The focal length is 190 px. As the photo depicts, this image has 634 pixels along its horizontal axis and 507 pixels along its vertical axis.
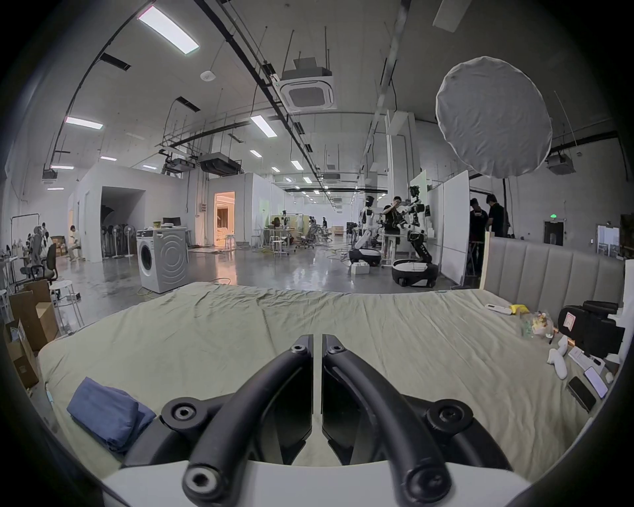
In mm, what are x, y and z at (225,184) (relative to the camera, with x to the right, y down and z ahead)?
(-3807, -2891, 6837)

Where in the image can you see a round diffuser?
(495, 116)

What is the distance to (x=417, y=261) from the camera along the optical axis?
2618 mm

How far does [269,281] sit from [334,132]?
20.015 ft

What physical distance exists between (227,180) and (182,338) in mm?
7866

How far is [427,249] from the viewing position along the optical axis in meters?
3.724

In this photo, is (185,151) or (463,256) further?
(185,151)

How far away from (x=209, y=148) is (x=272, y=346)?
8132 millimetres

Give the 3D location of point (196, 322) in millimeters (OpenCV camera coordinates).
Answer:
(-466, 266, 602)

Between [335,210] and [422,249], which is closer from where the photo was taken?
[422,249]

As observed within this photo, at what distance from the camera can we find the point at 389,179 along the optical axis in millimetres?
5792

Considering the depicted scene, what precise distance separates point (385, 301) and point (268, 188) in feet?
25.660

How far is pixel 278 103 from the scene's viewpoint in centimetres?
358.0

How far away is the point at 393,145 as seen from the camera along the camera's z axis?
5340 millimetres

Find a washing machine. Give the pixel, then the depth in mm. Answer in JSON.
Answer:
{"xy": [162, 258], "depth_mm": 1882}

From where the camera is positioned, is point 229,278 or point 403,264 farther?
point 229,278

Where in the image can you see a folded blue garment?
(109,416)

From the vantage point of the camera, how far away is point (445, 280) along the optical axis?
9.001 feet

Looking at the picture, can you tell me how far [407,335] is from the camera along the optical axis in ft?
1.870

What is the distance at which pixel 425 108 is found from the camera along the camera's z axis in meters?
4.213
